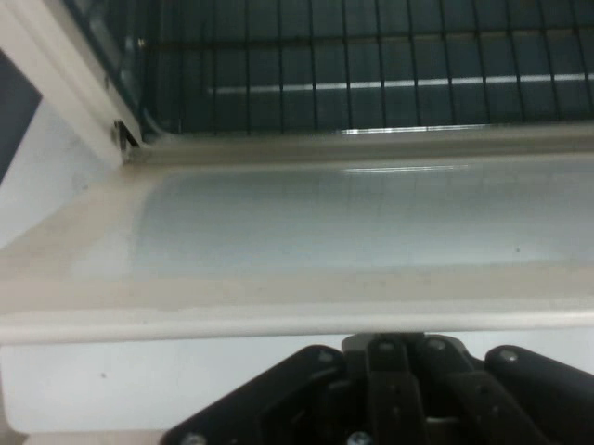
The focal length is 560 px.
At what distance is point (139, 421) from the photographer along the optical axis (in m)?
0.381

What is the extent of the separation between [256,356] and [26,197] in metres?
0.212

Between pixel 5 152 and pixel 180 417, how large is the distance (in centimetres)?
24.5

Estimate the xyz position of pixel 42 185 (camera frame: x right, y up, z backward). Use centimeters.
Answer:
(-19.4, 2.7, -42.9)

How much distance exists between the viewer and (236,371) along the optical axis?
1.274 ft

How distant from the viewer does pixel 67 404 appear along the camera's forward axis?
1.256 feet

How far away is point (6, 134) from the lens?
17.47 inches

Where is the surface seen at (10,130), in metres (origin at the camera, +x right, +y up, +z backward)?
(-0.225, 0.072, -0.445)

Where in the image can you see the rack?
(371, 66)

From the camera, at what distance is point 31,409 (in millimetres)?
383

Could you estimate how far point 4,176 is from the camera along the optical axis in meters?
0.437

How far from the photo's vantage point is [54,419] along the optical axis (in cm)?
38.3

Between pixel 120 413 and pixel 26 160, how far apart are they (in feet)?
0.674

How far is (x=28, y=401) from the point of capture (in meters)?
0.384

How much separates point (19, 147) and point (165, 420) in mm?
237
